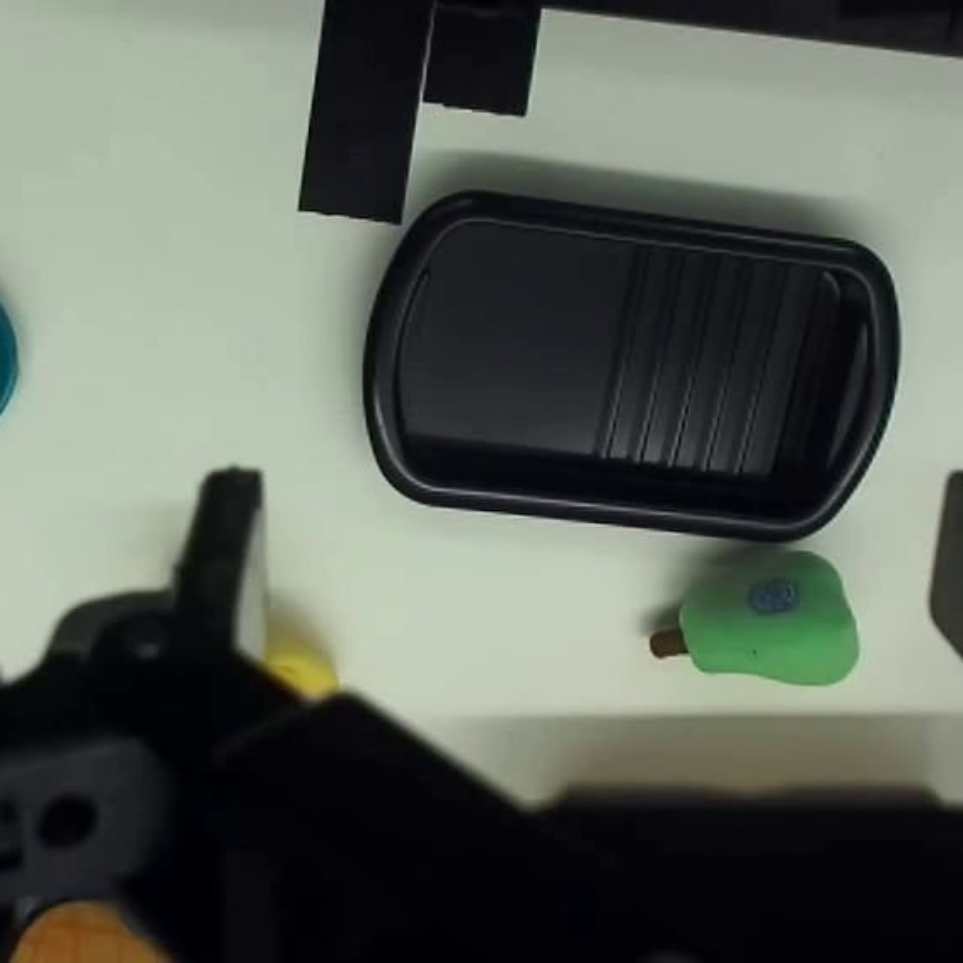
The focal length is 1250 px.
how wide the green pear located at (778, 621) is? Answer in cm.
8.4 centimetres, roughly.

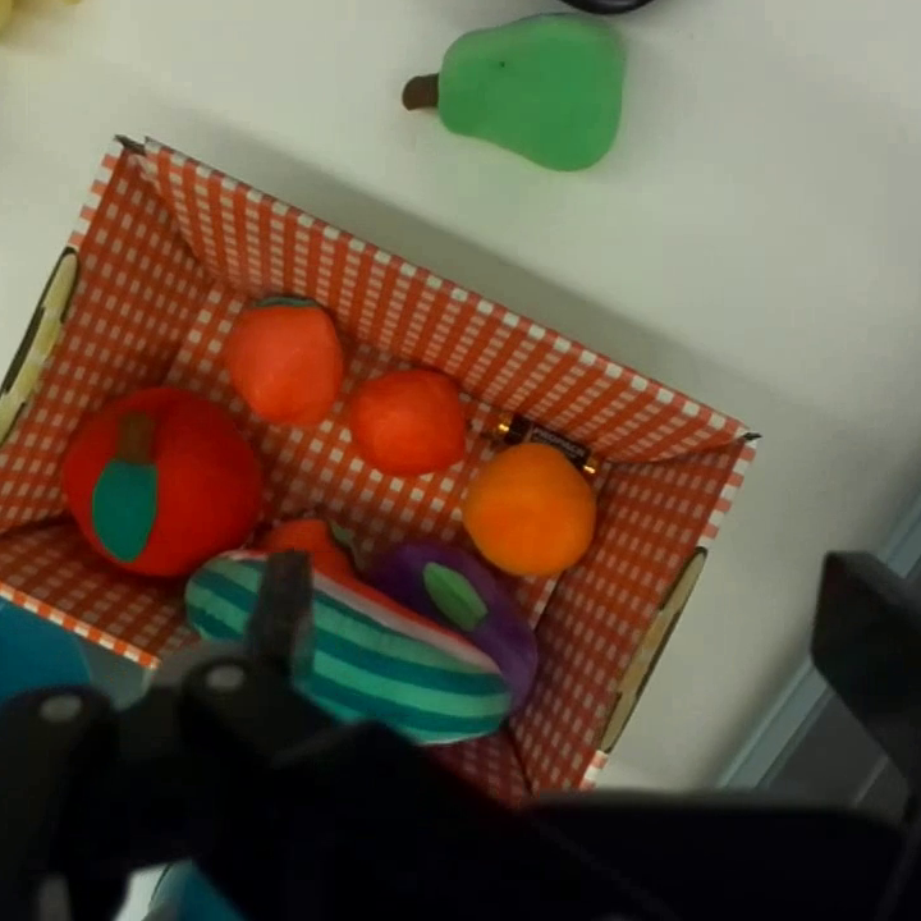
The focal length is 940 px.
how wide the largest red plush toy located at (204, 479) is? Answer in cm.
7.7 centimetres, roughly.

